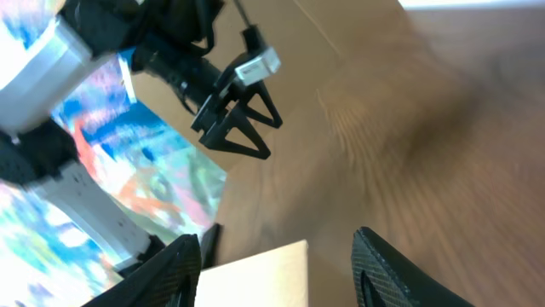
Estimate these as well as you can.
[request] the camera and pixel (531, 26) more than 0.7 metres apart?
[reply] no
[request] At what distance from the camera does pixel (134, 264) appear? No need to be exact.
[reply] 48 centimetres
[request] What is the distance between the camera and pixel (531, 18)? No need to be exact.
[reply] 37 centimetres
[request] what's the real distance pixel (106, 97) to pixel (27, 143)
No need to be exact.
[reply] 70 centimetres
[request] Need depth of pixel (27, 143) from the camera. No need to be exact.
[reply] 38 centimetres
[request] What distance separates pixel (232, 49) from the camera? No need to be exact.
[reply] 85 centimetres
